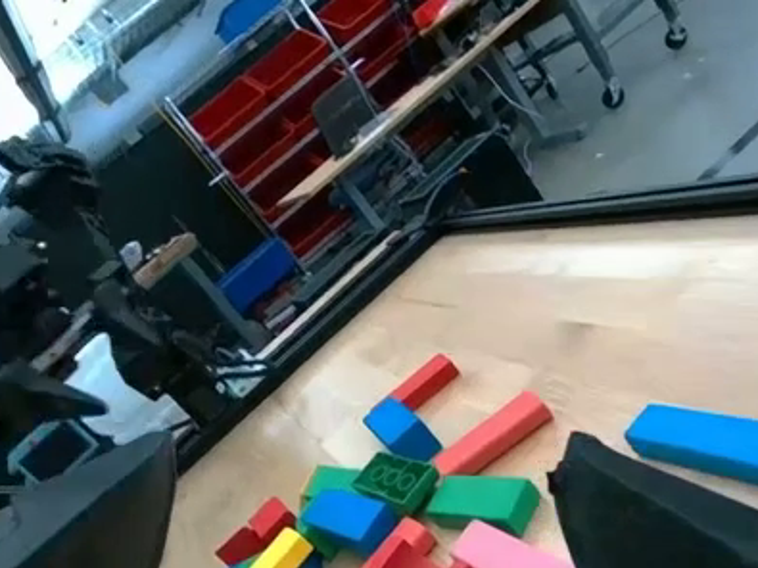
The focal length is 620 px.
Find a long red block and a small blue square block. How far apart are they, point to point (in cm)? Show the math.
Long red block: at (524, 415), depth ≈ 37.5 cm
Small blue square block: at (357, 519), depth ≈ 37.6 cm
Gap in the image plane ≈ 11.9 cm
Depth gap = 37.6 − 37.5 = 0.1 cm
Distance = √(gap in the image plane² + depth gap²) = √(11.9² + 0.1²) = 11.9 cm
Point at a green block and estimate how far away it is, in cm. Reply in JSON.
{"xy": [494, 499], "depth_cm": 33.0}
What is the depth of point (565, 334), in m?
0.437
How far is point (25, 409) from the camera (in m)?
0.461
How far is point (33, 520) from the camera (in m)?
0.069
